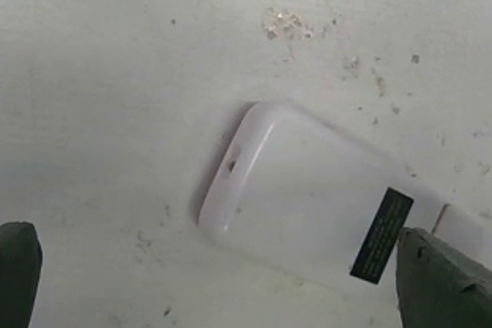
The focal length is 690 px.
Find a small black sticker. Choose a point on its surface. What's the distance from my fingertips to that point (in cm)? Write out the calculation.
Where the fingertips would meet: at (215, 237), depth ≈ 14.9 cm
Small black sticker: at (402, 205), depth ≈ 28.3 cm
Forward = object depth - fingertip depth = 28.3 - 14.9 = 13.4 cm
Right of the fingertips ≈ 7.3 cm
Down from the fingertips ≈ 0.2 cm
Straight-line distance = sqrt(forward^2 + right^2 + down^2) = sqrt(13.4^2 + 7.3^2 + 0.2^2) = 15.3 cm
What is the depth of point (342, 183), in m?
0.27
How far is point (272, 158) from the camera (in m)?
0.26
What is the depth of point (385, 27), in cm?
27.2
